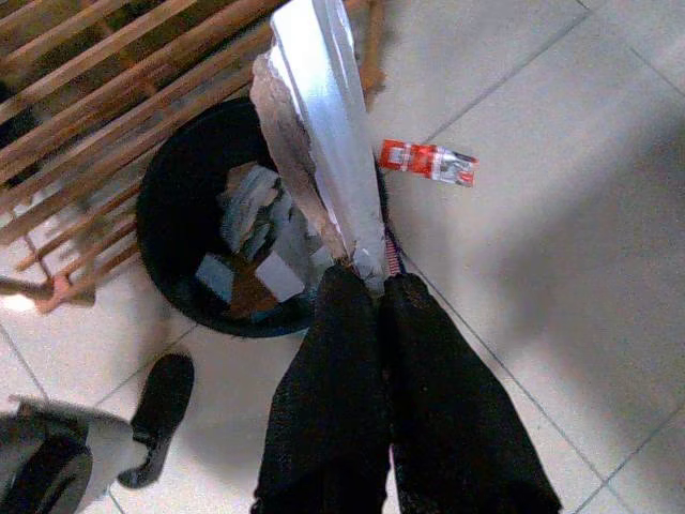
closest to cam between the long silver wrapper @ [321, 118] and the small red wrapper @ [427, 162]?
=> The long silver wrapper
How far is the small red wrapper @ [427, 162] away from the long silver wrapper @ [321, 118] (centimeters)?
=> 69.7 centimeters
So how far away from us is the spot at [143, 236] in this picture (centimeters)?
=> 46.6 centimeters
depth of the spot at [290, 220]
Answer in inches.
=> 21.0 inches
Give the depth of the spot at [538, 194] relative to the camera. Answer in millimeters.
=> 751 millimeters
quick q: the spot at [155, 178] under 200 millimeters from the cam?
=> No
